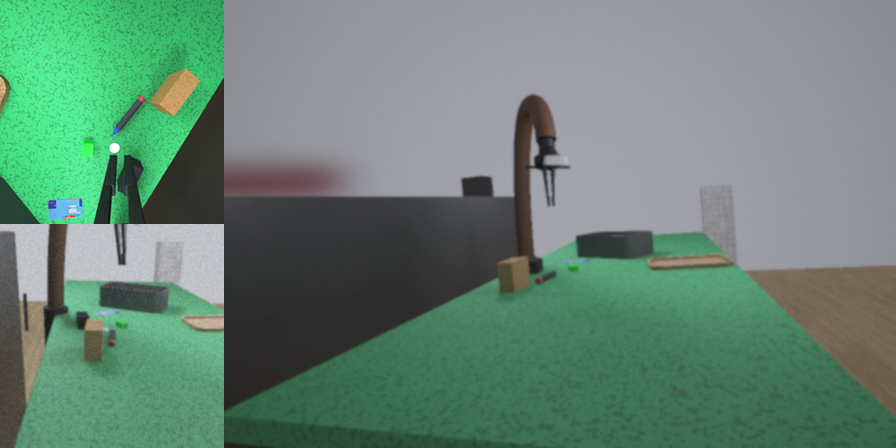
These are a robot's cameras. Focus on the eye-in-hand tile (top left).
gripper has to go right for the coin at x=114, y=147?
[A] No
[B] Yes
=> A
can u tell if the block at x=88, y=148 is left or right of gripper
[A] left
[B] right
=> A
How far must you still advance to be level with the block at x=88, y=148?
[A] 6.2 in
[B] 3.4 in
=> A
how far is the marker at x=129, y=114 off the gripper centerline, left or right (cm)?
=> right: 1.9 cm
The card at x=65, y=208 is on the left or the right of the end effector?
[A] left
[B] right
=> A
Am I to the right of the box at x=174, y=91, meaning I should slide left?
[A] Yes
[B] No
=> B
